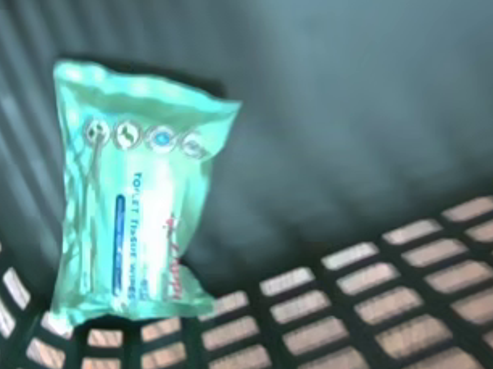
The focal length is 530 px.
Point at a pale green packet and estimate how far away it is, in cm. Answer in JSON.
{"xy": [144, 126], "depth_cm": 23.7}
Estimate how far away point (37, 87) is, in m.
0.253
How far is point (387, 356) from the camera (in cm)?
21.5
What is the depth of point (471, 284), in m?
0.235
